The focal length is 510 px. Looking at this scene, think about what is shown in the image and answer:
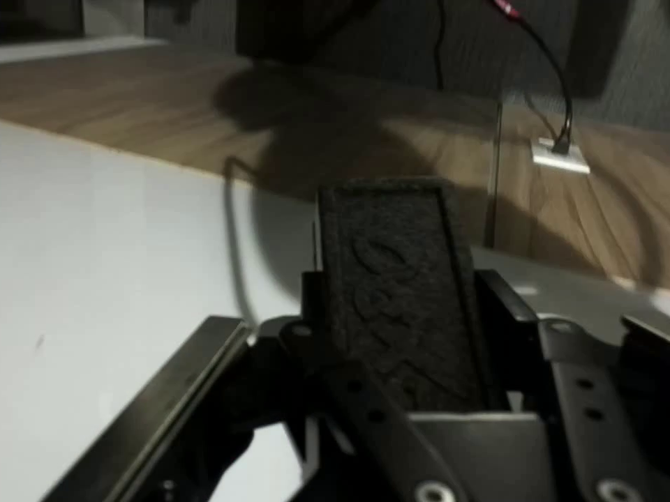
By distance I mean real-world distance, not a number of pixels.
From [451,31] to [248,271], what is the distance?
43.30 inches

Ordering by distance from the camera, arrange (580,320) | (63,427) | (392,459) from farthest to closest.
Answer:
(580,320) > (63,427) > (392,459)

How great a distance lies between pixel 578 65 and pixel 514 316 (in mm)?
1310

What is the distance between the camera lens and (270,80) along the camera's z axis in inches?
45.51

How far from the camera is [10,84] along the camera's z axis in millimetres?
838

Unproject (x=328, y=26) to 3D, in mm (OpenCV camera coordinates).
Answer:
(-19, -600, 1368)

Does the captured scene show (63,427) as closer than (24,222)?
Yes

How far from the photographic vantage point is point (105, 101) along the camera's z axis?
0.811m

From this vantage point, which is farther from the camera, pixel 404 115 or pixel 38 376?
pixel 404 115

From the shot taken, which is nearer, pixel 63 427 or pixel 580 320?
pixel 63 427

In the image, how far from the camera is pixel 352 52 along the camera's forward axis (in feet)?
4.512

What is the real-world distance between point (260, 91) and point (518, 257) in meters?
0.707

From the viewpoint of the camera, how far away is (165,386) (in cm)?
10.0

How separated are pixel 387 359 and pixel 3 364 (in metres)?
0.239

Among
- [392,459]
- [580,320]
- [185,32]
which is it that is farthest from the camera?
[185,32]

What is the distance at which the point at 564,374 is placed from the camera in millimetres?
101

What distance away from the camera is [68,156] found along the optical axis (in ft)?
1.885

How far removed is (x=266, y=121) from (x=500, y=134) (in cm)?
44.4

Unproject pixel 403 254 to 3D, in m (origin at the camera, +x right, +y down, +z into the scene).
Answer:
(0.022, 0.001, 0.168)

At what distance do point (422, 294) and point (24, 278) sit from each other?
0.312m

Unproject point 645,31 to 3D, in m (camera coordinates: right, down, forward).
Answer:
(0.694, -0.492, 1.179)

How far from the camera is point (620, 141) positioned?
106.7cm

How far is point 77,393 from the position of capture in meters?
0.267
